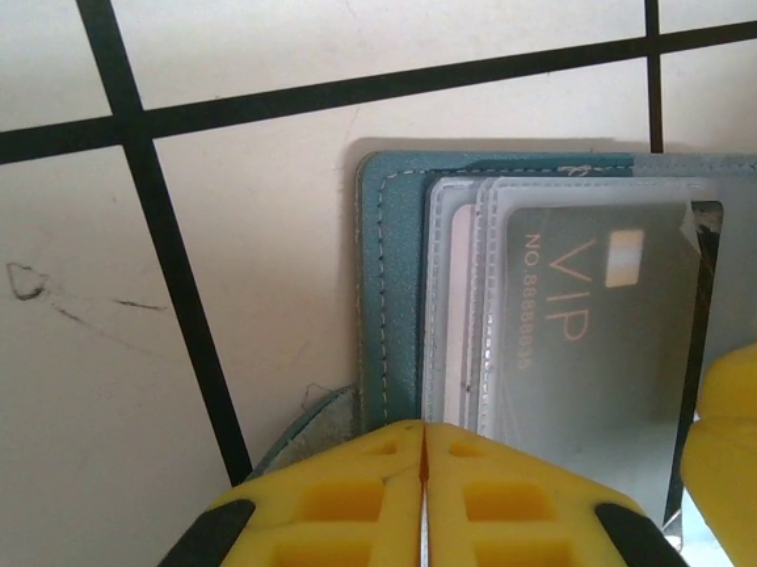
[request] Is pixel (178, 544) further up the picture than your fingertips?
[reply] Nope.
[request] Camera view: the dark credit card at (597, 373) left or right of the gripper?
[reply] Right, that's it.
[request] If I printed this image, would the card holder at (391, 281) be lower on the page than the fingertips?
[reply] Nope.
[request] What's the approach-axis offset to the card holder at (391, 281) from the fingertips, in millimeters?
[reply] Around 8 millimeters forward.
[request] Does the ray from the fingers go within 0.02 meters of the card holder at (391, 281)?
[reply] nope
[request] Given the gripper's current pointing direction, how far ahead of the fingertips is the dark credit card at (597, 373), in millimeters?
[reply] Estimated 14 millimeters.
